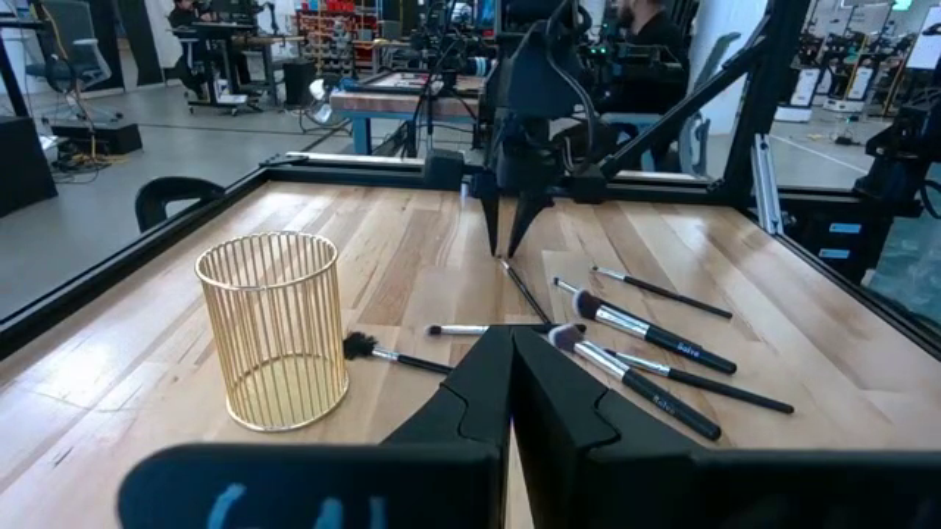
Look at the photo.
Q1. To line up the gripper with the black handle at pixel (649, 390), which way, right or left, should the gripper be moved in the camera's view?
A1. right

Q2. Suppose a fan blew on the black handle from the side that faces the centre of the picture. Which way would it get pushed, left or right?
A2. right

